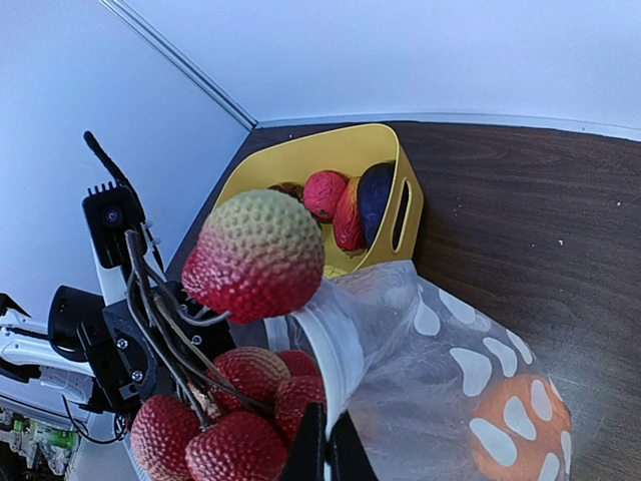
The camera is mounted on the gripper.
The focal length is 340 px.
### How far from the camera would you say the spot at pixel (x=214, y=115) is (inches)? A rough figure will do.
Approximately 34 in.

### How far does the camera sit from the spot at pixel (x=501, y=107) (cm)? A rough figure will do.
Approximately 42 cm.

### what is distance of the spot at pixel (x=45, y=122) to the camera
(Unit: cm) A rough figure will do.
Roughly 56 cm from the viewpoint.

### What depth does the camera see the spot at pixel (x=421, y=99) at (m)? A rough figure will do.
Its depth is about 0.50 m.

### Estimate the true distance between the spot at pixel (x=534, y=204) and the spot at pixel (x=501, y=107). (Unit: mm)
Best guess: 169 mm.

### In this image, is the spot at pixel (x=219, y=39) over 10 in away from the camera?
yes

